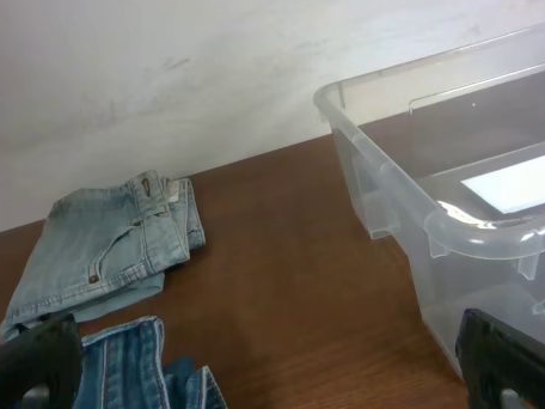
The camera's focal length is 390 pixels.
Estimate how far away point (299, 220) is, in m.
0.447
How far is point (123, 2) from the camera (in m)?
0.515
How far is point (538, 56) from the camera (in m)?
0.399
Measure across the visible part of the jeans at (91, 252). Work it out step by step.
True span ≈ 19.5 cm
Endpoints: (24, 271), (199, 223)
Span in pixels = √((199 - 24)² + (271 - 223)²) = 181 px
